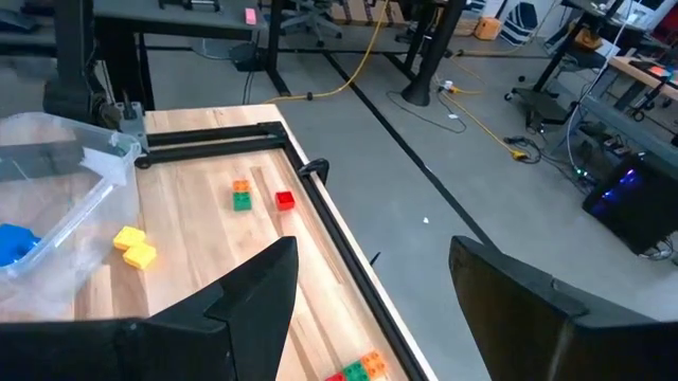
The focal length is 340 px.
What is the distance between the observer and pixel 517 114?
10.801 feet

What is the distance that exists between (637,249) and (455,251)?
9.358ft

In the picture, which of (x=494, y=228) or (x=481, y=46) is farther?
(x=481, y=46)

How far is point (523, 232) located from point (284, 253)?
234.2cm

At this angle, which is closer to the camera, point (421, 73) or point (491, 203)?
point (491, 203)

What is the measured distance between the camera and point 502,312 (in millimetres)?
77

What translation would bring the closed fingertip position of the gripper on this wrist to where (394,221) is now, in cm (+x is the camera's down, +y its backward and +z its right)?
(15.8, -183.7, 26.8)

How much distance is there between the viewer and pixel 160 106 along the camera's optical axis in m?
2.13

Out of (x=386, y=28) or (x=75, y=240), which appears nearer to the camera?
(x=75, y=240)

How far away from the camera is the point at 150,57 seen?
2.50 m

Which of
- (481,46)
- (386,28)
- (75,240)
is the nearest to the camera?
(75,240)

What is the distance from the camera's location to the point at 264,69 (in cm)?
277.2

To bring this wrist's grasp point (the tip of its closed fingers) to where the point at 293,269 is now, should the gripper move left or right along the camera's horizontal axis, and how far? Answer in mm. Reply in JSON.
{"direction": "left", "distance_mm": 25}

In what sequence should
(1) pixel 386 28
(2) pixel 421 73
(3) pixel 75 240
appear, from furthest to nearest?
(1) pixel 386 28 > (2) pixel 421 73 > (3) pixel 75 240

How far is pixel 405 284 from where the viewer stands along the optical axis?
5.478ft

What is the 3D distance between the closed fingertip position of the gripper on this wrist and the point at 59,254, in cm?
49.0

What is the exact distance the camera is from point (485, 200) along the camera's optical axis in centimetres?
226.3

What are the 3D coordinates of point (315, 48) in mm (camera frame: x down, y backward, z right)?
(-1350, -3252, -285)

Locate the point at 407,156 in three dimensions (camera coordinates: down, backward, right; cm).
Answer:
(-24.2, -241.9, 43.6)

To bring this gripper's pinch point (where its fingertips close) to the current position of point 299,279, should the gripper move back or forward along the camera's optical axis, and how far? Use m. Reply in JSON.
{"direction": "forward", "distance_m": 0.478}

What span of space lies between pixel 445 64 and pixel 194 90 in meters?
2.71

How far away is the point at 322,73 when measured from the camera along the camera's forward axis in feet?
9.71

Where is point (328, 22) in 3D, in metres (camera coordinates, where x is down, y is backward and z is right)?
(-1.690, -3.450, -0.165)

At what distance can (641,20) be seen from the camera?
2453 mm

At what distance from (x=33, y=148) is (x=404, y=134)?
2.29 meters

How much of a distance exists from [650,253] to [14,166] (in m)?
3.07

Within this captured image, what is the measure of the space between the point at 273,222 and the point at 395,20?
3.97 meters
